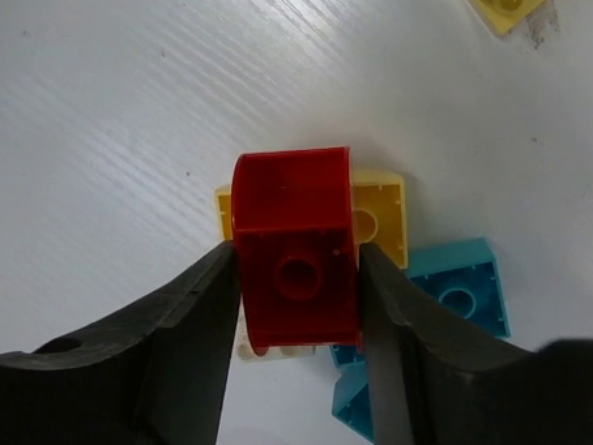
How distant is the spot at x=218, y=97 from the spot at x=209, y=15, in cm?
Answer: 2.9 centimeters
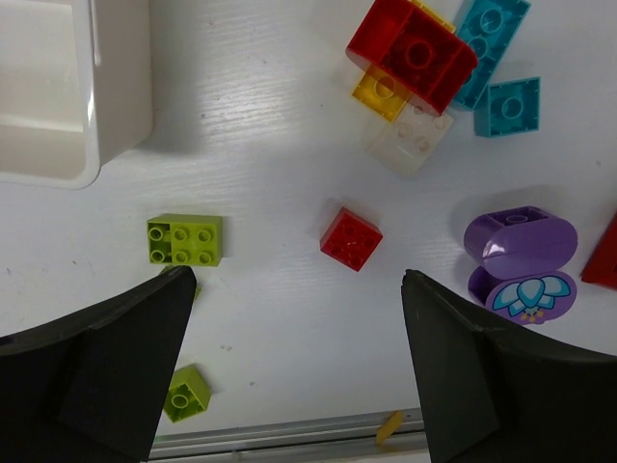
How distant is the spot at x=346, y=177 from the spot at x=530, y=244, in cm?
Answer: 12.9 centimeters
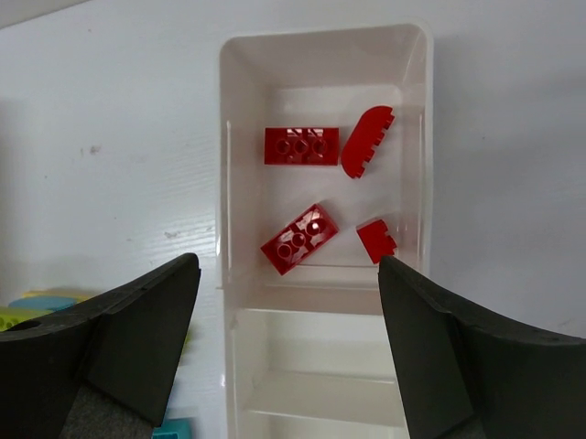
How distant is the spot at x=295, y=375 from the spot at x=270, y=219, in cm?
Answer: 15.1 centimeters
